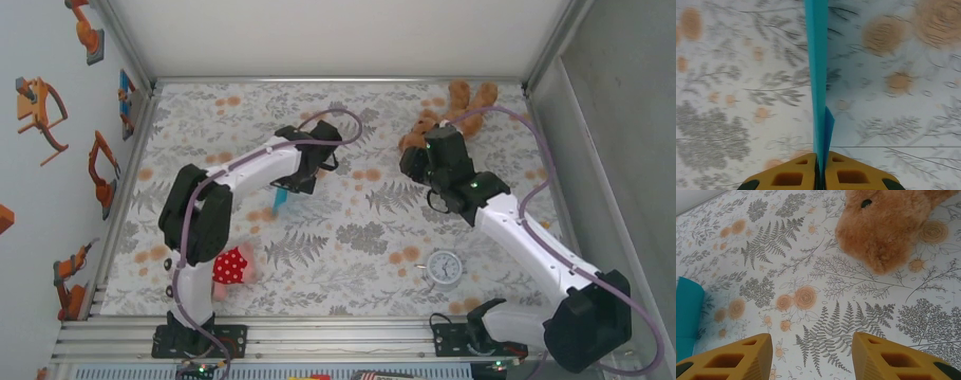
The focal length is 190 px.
Moving straight along its axis, the tool tip reaches the level of the paper near (684,308) after 20.7 centimetres.
Seen from the wrist camera, the paper near (684,308) is offset from the fingertips by 23.5 centimetres to the left.
